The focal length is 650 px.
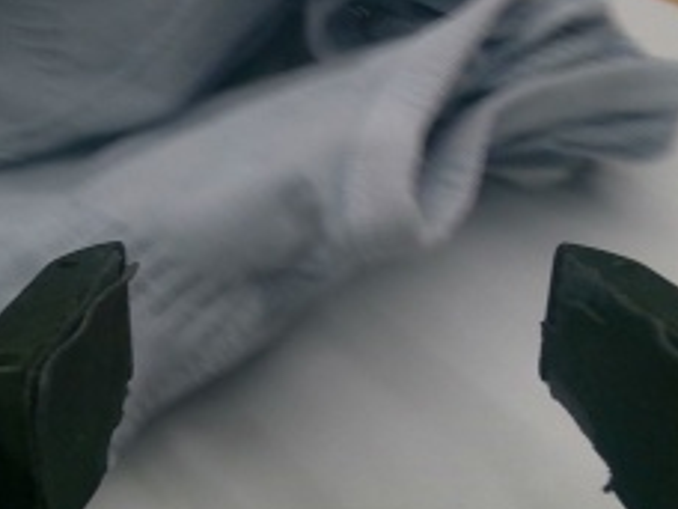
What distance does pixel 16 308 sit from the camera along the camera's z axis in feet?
0.24

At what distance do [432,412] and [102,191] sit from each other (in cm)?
10.7

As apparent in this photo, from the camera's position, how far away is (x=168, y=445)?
0.16 m

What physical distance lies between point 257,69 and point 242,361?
98mm

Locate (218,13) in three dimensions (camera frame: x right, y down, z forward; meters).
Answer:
(-0.037, -0.074, 0.194)

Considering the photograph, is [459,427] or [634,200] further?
[634,200]

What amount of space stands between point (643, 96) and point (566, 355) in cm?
14.7

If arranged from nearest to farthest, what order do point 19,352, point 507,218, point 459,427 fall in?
point 19,352 < point 459,427 < point 507,218

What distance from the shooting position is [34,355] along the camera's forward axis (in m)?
0.07

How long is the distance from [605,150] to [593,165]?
43mm

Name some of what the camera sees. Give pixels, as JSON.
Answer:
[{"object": "shirt", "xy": [218, 153]}]

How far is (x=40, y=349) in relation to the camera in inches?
2.59

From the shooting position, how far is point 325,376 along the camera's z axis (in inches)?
7.10

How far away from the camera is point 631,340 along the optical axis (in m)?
0.08

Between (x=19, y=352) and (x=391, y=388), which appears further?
(x=391, y=388)

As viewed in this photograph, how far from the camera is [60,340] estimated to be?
0.07 metres

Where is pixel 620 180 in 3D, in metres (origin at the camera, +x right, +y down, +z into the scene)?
(0.108, -0.029, 0.259)

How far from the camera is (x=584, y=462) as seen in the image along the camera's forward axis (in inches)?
6.81
